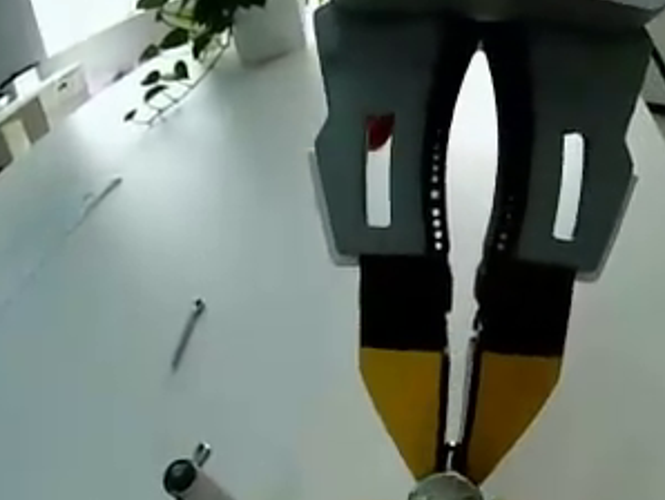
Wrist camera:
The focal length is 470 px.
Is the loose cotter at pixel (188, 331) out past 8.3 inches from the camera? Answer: Yes.
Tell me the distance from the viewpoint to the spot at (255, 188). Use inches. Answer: About 15.8 inches.
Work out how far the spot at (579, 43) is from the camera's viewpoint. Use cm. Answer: About 9.2 centimeters.
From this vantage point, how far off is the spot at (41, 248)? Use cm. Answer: About 45.3 centimeters.
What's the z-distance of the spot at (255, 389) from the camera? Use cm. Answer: About 23.1 centimeters.
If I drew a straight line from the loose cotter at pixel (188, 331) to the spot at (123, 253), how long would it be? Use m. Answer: About 0.146 meters.
